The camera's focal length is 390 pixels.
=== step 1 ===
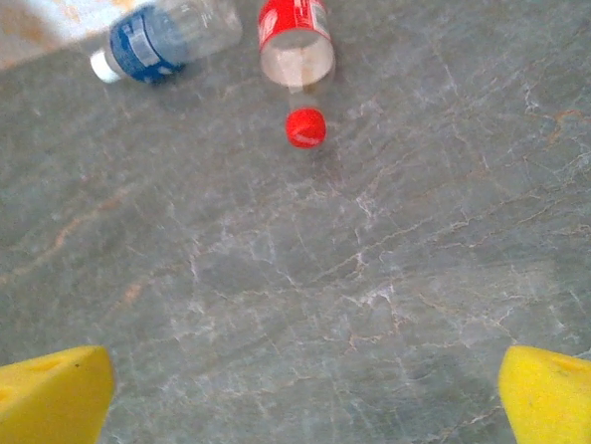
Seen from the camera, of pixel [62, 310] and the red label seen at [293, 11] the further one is pixel [62, 310].
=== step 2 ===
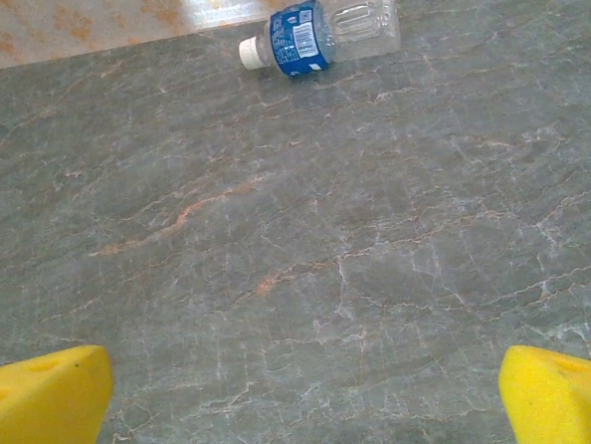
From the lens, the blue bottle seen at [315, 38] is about 0.357m away.
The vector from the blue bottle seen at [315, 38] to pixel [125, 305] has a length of 0.293m.
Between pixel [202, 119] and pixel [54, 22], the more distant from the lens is pixel [54, 22].
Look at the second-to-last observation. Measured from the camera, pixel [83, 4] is 0.465m away.
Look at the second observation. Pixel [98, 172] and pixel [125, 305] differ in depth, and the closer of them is pixel [125, 305].
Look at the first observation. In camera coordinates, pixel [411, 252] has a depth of 0.269m.
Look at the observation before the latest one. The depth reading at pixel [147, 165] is 0.381m.
